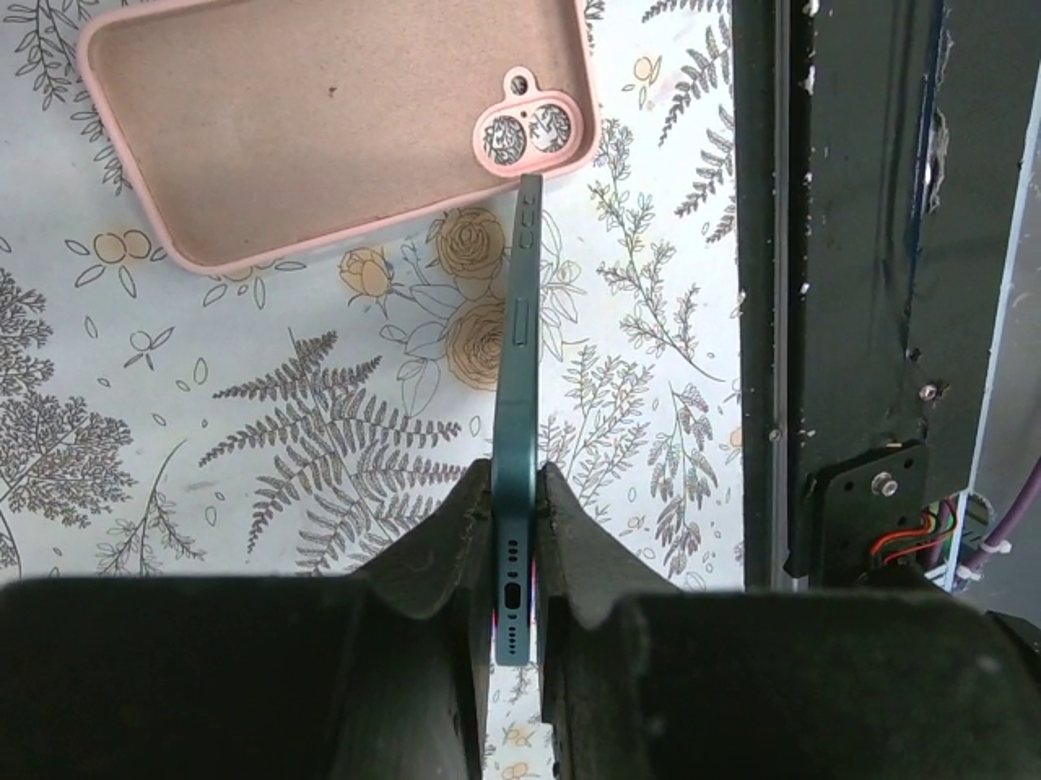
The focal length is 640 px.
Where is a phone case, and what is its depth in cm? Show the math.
Pixel: (280, 129)
Opposite edges: (116, 148), (589, 76)
Apparent size = √((589 − 116)² + (148 − 76)²) = 478 px
Actual size ≈ 15.2 cm
Depth = focal length × actual size / apparent size = 640 × 15.2 / 478 = 20.4 cm
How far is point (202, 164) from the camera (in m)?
0.197
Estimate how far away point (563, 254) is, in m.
0.249
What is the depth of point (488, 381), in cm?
26.0
